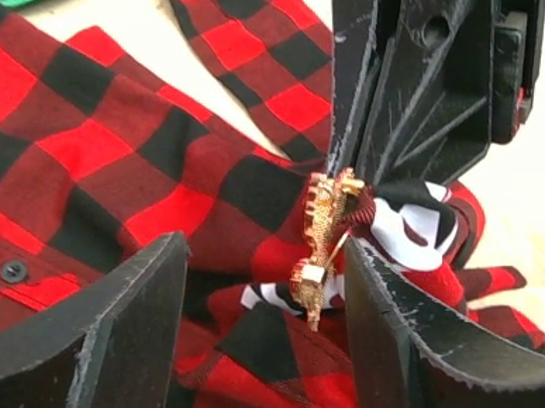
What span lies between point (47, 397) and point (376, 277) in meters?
0.065

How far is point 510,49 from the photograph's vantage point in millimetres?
175

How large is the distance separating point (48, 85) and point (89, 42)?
6.3 cm

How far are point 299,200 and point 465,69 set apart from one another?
112 millimetres

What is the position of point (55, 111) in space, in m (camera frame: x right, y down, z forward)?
(-0.132, -0.056, 0.334)

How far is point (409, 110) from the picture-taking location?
0.168 metres

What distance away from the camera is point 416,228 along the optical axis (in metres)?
0.176

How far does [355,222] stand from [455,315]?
7.5 centimetres

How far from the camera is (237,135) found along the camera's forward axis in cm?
37.8

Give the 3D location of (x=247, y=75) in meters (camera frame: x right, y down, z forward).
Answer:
(-0.019, -0.099, 0.415)

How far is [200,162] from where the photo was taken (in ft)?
0.965

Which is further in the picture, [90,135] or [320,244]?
[90,135]

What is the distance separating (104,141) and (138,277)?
0.755ft

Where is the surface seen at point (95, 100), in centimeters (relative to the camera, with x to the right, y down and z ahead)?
(-10.8, -6.3, 33.4)

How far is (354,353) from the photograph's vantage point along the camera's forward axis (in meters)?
0.122

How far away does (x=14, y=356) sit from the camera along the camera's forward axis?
73 millimetres

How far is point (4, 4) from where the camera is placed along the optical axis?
1.188 feet

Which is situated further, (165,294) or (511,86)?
(511,86)

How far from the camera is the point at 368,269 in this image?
11.5cm

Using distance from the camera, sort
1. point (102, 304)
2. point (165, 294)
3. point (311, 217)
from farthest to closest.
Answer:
point (311, 217) → point (165, 294) → point (102, 304)

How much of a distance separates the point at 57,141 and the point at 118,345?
253mm

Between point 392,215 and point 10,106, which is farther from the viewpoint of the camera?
point 10,106

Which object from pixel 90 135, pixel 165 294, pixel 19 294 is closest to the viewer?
pixel 165 294
